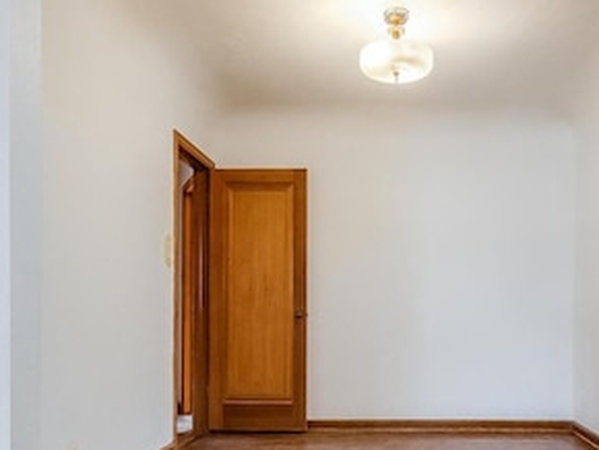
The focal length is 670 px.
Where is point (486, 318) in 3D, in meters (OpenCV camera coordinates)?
(1.60, 0.80, 5.47)

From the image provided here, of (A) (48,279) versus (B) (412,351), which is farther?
(B) (412,351)

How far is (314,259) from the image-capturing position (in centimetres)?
575

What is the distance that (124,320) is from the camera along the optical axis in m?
3.91

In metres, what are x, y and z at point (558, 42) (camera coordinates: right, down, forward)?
(1.65, -1.16, 4.14)

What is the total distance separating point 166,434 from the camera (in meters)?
4.51

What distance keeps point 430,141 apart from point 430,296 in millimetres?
1326

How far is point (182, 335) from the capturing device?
650 centimetres

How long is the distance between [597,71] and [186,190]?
4006 mm

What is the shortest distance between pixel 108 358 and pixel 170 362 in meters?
1.02

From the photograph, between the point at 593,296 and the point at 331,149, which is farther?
the point at 331,149

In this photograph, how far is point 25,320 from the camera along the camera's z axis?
181cm

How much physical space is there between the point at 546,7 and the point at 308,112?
8.06 feet

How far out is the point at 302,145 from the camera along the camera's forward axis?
19.1 ft

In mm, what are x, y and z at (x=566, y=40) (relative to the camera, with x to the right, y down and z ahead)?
(1690, -1159, 4096)

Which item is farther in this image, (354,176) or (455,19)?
(354,176)

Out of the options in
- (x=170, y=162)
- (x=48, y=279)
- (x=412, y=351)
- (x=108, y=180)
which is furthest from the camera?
(x=412, y=351)

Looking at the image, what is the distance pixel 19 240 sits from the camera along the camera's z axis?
70.7 inches

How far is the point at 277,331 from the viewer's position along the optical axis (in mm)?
5599

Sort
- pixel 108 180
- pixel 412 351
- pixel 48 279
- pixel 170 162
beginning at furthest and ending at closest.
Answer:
pixel 412 351
pixel 170 162
pixel 108 180
pixel 48 279

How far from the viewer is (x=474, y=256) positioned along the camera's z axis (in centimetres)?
554

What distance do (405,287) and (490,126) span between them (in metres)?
1.55

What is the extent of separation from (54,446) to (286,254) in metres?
2.88
